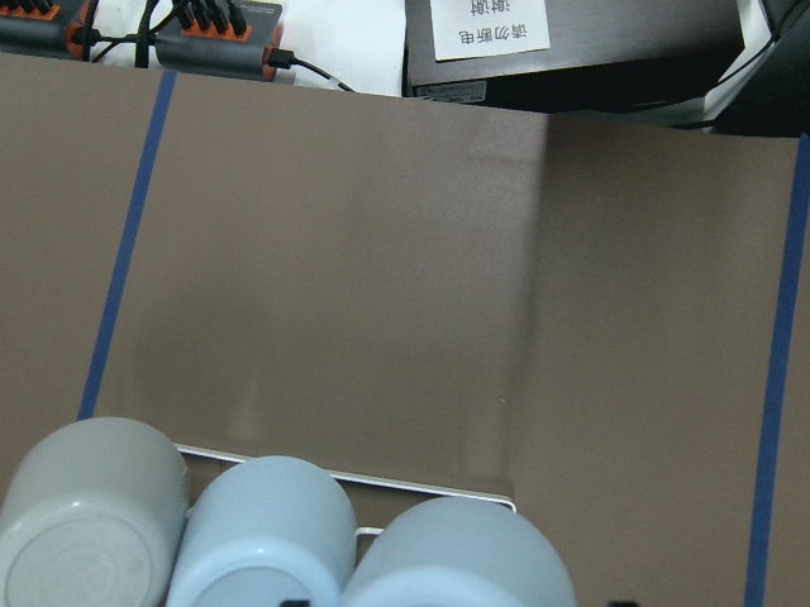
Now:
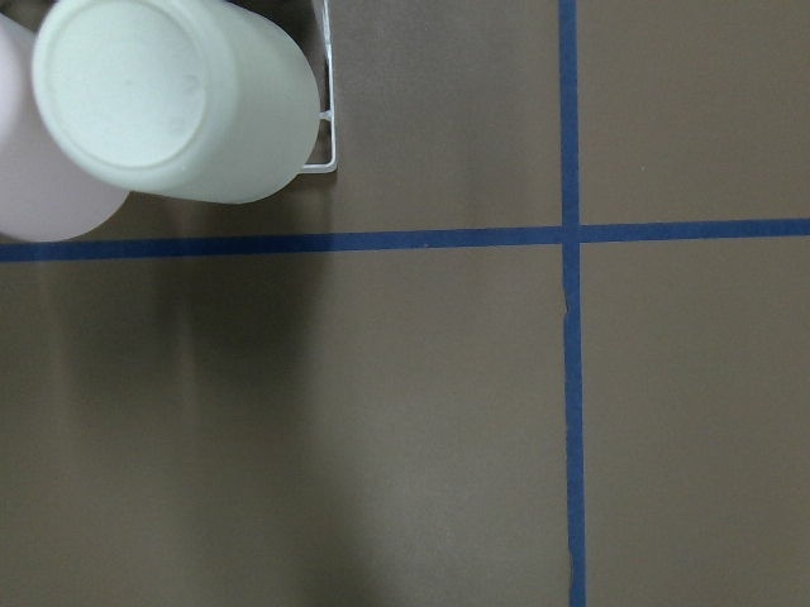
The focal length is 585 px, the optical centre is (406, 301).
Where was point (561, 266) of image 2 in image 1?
out of view
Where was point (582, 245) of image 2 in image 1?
out of view
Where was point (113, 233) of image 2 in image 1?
out of view
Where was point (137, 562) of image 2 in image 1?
out of view
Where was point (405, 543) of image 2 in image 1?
out of view
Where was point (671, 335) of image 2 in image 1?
out of view
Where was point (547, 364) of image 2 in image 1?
out of view
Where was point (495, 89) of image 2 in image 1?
out of view
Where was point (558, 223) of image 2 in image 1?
out of view
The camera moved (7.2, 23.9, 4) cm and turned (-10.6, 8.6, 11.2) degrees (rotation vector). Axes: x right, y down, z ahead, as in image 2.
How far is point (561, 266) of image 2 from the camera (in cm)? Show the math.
Same point in image 1: out of view, so can't triangulate
Depth ≈ 32.9 cm
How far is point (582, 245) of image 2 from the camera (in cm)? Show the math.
Same point in image 1: out of view, so can't triangulate
Depth ≈ 32.9 cm
